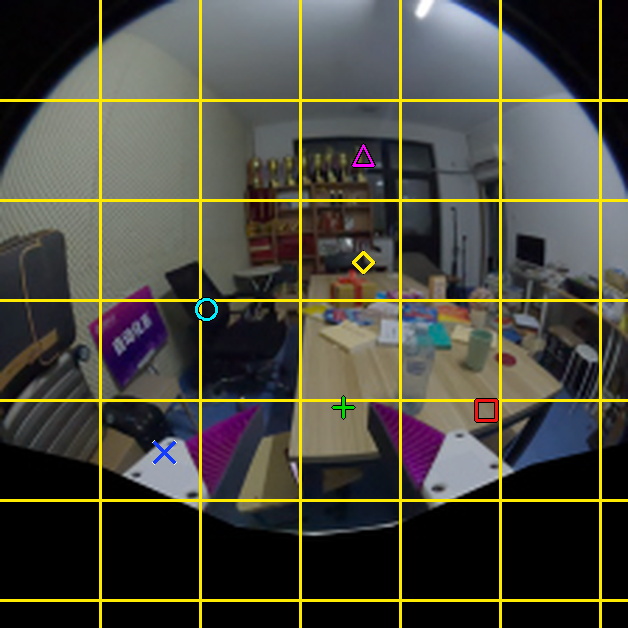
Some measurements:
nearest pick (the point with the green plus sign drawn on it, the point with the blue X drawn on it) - The point with the blue X drawn on it.
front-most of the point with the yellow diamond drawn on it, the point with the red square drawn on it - The point with the red square drawn on it.
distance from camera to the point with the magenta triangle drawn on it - 332 cm.
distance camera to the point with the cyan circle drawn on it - 160 cm.
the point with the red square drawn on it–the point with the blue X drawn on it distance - 63 cm.
